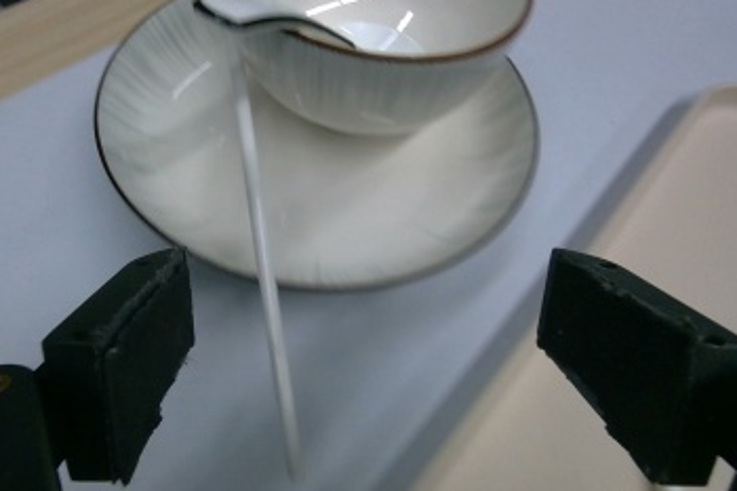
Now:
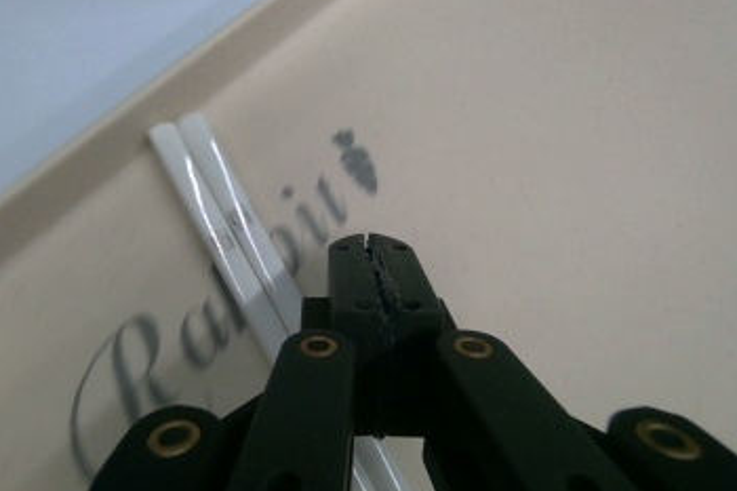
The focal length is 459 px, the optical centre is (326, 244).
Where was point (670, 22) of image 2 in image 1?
out of view
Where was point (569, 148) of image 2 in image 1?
out of view
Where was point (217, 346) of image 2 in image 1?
out of view
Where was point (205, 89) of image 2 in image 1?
[429, 460]
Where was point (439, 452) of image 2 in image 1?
on the gripper
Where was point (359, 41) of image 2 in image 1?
[544, 393]
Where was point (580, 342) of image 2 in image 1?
out of view
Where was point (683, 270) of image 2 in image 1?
out of view
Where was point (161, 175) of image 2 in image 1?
out of view
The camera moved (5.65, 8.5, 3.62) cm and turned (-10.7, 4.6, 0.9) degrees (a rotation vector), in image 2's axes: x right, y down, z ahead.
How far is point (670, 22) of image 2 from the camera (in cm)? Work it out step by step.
Same point in image 1: out of view, so can't triangulate
Depth by eye ~ 16.6 cm
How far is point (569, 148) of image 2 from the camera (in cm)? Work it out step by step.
Same point in image 1: out of view, so can't triangulate
Depth by eye ~ 14.2 cm
